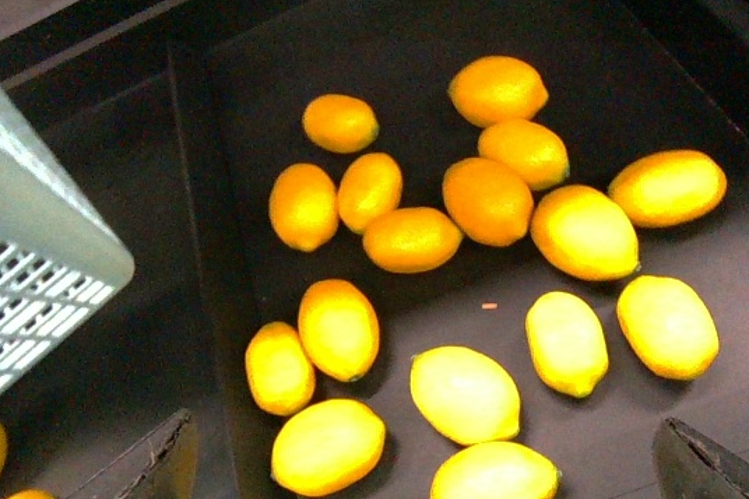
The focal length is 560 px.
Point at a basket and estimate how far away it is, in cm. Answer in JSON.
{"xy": [14, 290], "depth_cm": 27.8}
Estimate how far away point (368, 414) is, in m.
0.420
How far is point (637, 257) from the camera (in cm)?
44.7
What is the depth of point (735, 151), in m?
0.466
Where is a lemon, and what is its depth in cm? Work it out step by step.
Location: (466, 396)
Edge pixels: (411, 395), (519, 395)
Size in pixels = 519 - 411 = 108 px
Real size ≈ 7.8 cm
Distance from the camera = focal length · real size / size in pixels = 560 · 7.8 / 108 = 40.4 cm
